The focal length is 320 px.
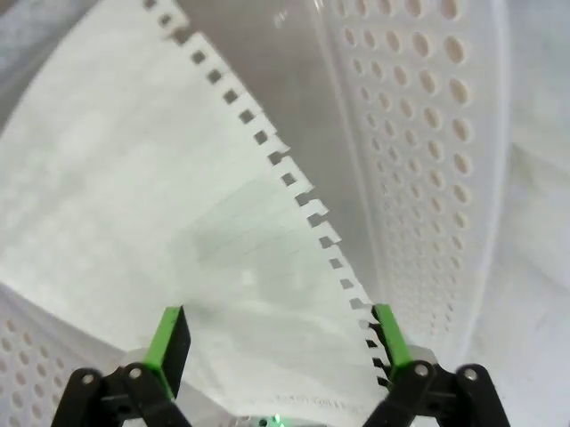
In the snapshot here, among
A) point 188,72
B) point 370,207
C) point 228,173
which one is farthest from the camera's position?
point 370,207

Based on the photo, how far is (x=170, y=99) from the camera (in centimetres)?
10.4

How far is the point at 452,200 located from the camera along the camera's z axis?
0.340 feet

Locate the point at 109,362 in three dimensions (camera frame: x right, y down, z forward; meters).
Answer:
(-0.101, 0.081, 0.155)

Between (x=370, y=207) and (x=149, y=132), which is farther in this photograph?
(x=370, y=207)

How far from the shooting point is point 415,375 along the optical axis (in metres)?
0.084

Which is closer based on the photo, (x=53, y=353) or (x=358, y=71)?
(x=358, y=71)

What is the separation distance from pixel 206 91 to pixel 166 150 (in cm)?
2.7

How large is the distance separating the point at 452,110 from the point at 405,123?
24 millimetres

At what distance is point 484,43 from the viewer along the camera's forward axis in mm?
60

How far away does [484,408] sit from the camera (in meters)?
0.067

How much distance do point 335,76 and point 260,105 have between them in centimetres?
3.3

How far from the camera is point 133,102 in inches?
3.92

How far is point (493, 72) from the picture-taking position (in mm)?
63

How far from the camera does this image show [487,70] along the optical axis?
0.064 m

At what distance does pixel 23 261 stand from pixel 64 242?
26 millimetres

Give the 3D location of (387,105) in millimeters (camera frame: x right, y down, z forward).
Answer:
(37, -42, 109)

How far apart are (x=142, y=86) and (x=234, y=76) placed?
0.033m

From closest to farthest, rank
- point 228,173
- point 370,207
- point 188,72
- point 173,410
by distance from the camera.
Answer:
1. point 173,410
2. point 188,72
3. point 228,173
4. point 370,207

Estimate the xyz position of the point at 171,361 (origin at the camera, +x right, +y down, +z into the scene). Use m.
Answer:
(-0.040, 0.050, 0.102)

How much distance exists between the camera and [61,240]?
114mm

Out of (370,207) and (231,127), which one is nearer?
(231,127)

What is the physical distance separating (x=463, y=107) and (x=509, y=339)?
46.1 cm
